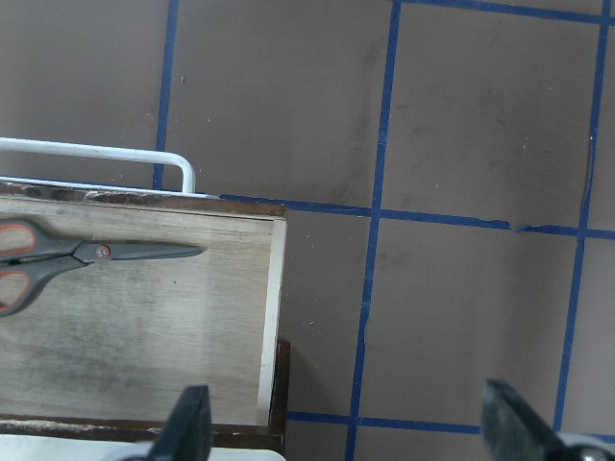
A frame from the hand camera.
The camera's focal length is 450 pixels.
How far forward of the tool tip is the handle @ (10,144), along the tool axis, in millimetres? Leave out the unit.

184

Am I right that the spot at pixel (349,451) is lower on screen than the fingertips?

yes

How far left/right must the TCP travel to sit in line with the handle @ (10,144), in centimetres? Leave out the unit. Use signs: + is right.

-24.0

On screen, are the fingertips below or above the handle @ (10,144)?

below

